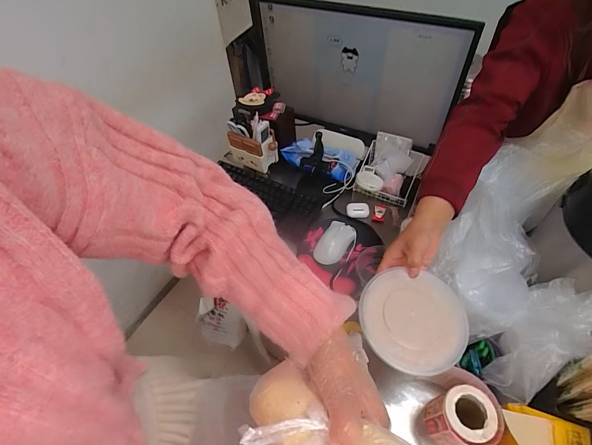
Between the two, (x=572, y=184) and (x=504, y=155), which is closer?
(x=572, y=184)

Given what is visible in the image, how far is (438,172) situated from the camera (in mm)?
540

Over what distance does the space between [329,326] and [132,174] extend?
0.223 m

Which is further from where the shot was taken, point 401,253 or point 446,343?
point 401,253

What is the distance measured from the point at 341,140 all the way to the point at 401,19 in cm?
34.1

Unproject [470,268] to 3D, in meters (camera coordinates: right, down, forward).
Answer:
(0.301, 0.079, 0.554)

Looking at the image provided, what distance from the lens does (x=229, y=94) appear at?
32.53 inches

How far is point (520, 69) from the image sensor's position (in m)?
0.545

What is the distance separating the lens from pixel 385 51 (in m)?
0.698

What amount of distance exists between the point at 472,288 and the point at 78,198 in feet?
1.838

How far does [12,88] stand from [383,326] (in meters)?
0.448

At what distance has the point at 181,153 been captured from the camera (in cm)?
31.0

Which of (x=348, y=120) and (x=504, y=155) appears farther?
(x=348, y=120)

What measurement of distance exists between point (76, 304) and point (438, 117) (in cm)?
99.9

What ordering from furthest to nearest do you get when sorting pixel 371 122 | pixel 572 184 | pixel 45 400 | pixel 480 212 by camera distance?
pixel 371 122
pixel 572 184
pixel 480 212
pixel 45 400

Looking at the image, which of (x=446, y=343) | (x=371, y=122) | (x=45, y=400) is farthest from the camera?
(x=371, y=122)

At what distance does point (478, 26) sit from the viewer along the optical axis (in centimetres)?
63.3

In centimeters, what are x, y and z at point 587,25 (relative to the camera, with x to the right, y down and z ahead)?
(52.9, -35.6, 58.4)

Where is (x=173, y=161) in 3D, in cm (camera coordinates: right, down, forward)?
(-11.5, -5.8, 30.4)

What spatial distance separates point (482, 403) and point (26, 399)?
511 millimetres

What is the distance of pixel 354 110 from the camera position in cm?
96.0

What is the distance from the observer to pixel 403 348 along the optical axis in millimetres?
432

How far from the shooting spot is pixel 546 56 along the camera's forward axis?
0.633 metres
